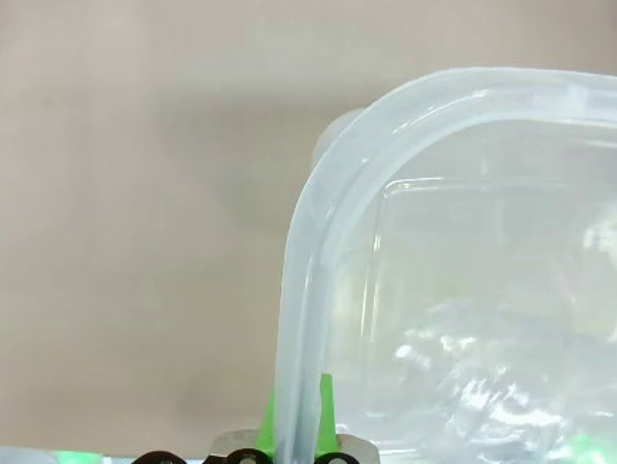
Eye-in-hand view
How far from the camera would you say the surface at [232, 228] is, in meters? 0.331
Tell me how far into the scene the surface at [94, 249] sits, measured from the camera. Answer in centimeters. 31.9
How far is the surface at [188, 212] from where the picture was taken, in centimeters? 32.4
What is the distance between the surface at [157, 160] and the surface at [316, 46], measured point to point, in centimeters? 12.3
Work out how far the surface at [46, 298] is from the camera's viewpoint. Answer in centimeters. 32.1
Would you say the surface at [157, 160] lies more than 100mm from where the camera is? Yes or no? yes
